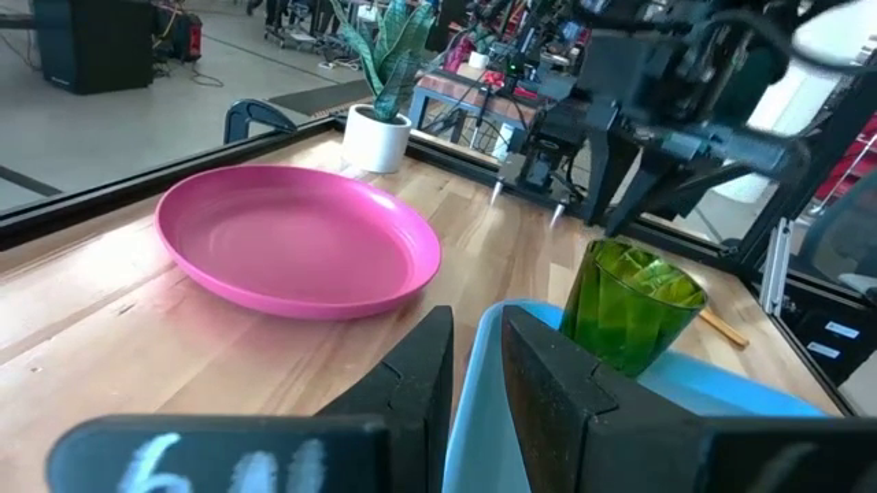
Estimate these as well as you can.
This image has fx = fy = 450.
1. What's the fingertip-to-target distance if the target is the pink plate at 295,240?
14.2 in
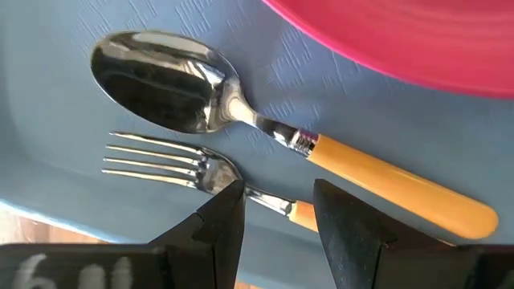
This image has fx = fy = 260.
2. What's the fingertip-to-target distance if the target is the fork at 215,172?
1.6 in
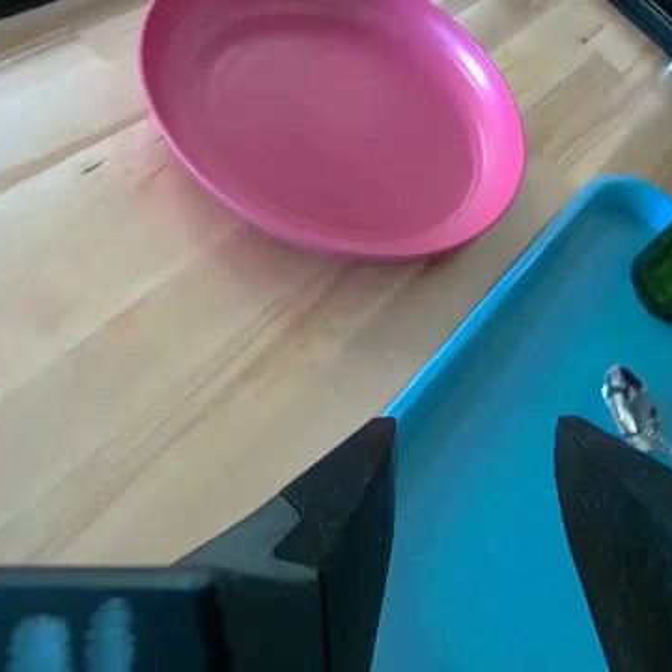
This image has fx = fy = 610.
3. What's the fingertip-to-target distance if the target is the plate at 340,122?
13.8 in
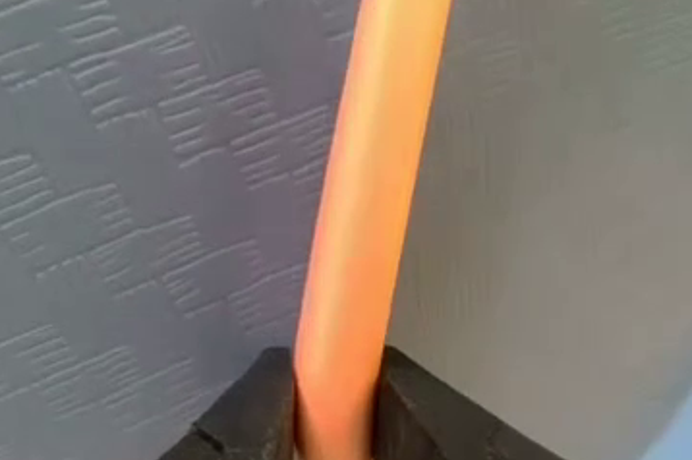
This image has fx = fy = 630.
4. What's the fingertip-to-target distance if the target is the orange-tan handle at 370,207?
1.4 in
